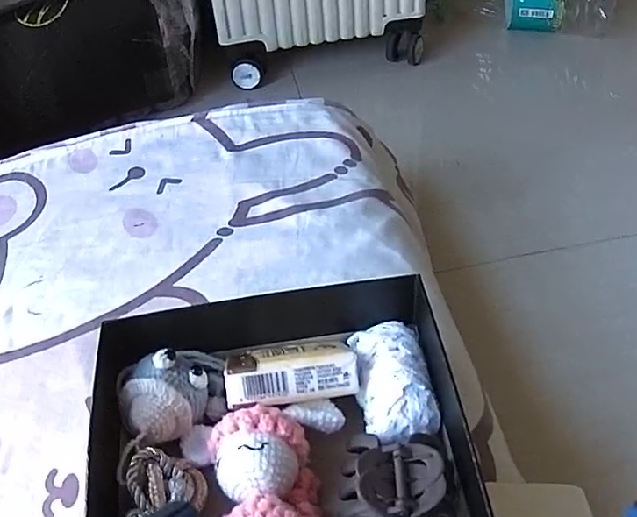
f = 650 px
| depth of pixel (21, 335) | 480 mm |
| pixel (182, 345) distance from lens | 402 mm |
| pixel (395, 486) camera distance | 310 mm |
